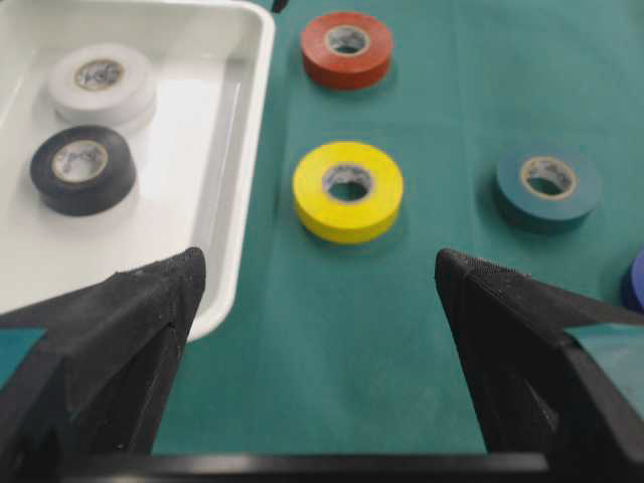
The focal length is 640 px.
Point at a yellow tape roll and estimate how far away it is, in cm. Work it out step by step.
Pixel: (343, 221)
Opposite edges: (294, 193), (401, 193)
Apparent size = 401 - 294 = 107 px
True size ≈ 7.3 cm
Distance from the camera = focal length * true size / apparent size = 640 * 7.3 / 107 = 43.7 cm
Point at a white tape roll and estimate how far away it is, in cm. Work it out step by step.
Pixel: (102, 85)
Opposite edges: (53, 98), (151, 73)
Apparent size = sqrt((151 - 53)^2 + (98 - 73)^2) = 101 px
True size ≈ 7.5 cm
Distance from the camera = focal length * true size / apparent size = 640 * 7.5 / 101 = 47.5 cm
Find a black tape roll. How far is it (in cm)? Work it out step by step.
Pixel: (84, 173)
Opposite edges: (36, 186), (129, 155)
Apparent size = sqrt((129 - 36)^2 + (186 - 155)^2) = 98 px
True size ≈ 6.5 cm
Distance from the camera = focal length * true size / apparent size = 640 * 6.5 / 98 = 42.4 cm
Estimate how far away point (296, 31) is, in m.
0.554
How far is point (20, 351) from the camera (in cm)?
9.3
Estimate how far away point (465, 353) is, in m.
0.144
